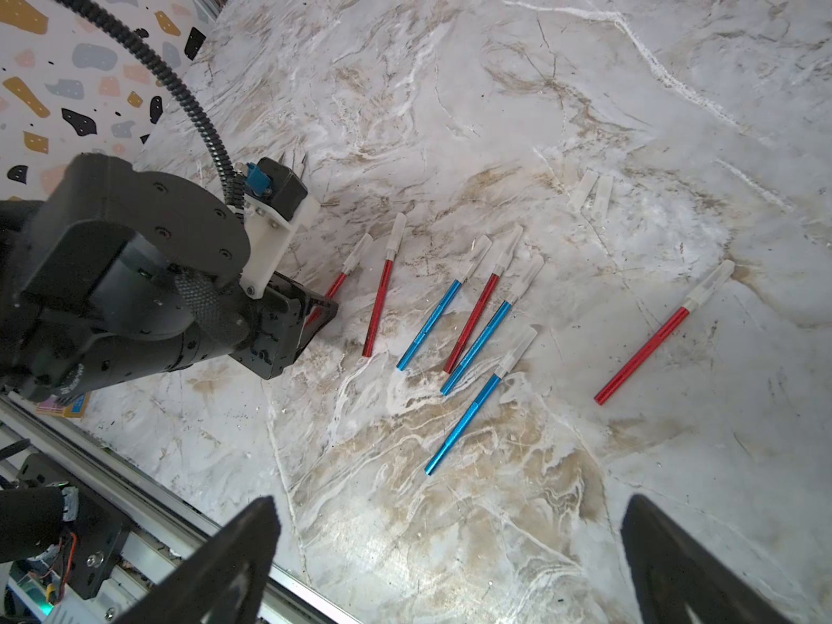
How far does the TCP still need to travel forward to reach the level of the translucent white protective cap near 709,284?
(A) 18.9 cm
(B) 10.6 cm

(A)

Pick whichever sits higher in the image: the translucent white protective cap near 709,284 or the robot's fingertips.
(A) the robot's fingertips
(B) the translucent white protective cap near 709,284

(B)

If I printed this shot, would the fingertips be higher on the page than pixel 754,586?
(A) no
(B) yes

(B)

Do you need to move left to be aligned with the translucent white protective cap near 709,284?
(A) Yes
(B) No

(B)

